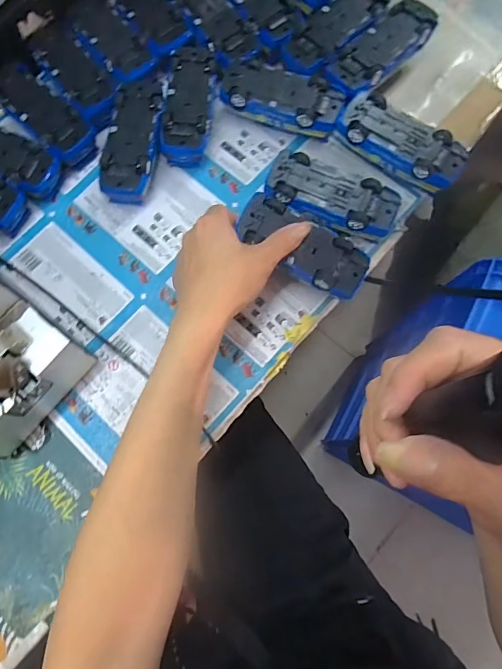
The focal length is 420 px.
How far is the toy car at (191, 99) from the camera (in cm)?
45.5
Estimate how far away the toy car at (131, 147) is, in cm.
44.7
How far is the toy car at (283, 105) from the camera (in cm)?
44.9
